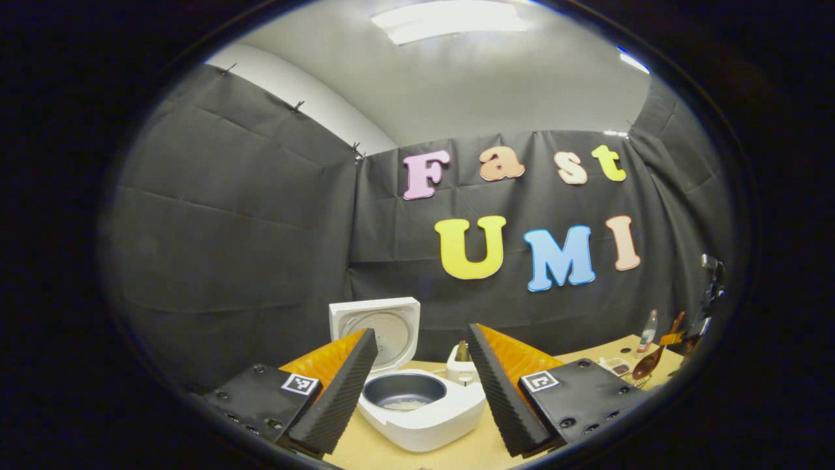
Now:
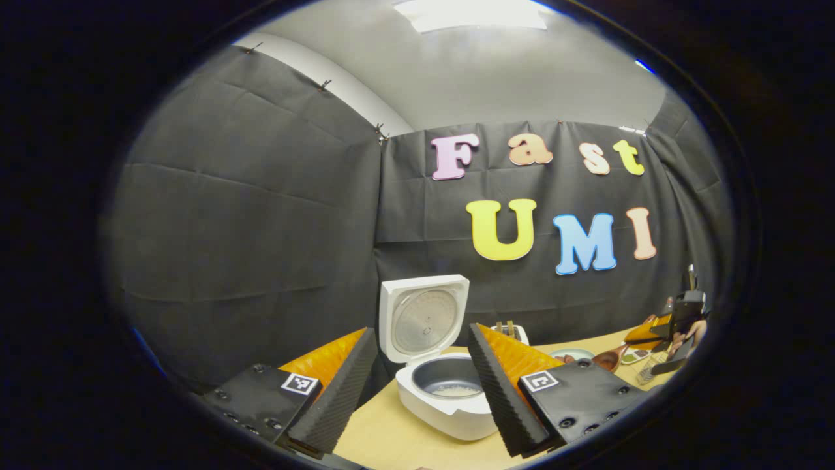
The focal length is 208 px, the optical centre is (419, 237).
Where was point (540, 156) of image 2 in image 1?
[511, 170]
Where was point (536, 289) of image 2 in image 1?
[508, 306]
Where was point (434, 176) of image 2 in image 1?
[405, 196]
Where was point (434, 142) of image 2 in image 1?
[406, 161]
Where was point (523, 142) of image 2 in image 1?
[494, 156]
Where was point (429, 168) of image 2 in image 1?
[401, 188]
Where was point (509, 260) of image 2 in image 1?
[478, 278]
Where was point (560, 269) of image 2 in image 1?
[532, 285]
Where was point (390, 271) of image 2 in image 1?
[364, 290]
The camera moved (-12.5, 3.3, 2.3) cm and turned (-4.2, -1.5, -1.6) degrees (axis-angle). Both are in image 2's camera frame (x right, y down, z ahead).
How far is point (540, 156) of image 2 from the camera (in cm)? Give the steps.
Match in image 1: (511, 170)
Lens distortion: too large to triangulate
Estimated depth ~ 90.5 cm
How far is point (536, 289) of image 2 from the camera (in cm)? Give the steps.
Match in image 1: (508, 306)
Lens distortion: too large to triangulate
Estimated depth ~ 81.4 cm
